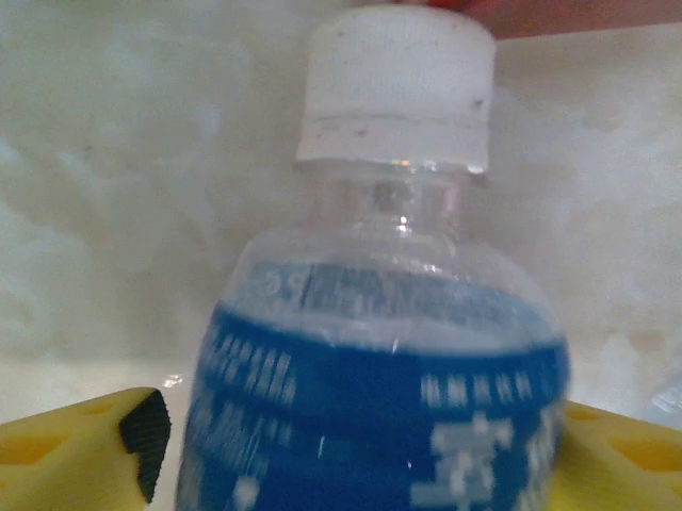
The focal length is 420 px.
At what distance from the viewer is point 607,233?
0.103 meters

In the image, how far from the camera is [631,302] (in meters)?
0.108

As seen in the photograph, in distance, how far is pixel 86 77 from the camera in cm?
8.9

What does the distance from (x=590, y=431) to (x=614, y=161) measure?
0.209 feet

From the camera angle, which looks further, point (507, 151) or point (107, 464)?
point (507, 151)

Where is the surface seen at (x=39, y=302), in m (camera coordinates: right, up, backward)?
(-0.072, -0.011, -0.102)

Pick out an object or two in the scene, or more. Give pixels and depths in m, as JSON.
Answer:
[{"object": "blue-labelled bottle", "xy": [385, 405], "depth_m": 0.056}]

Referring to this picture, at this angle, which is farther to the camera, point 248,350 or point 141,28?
point 141,28

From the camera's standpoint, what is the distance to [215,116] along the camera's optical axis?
0.092 meters

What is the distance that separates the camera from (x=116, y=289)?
0.101 meters

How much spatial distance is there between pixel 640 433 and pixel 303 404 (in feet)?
0.196

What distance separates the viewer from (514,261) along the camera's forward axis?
104 mm

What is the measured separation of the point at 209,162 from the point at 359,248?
43mm

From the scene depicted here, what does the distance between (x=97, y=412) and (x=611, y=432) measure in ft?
0.303

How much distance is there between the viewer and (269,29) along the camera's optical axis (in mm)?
88

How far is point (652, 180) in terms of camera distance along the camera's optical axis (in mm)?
100

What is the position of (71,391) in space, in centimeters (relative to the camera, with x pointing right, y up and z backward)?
(-6.8, -3.4, -10.8)

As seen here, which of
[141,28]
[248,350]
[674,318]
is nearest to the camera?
[248,350]
